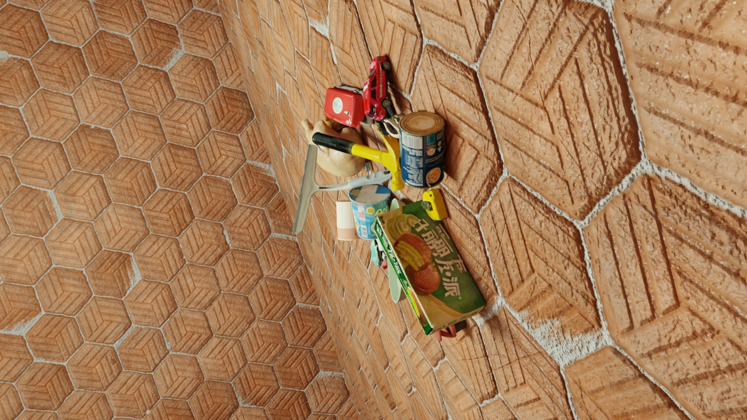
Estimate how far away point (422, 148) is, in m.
0.860
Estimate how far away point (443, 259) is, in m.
0.975
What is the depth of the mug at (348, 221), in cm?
150.0
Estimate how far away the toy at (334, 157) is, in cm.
135.9
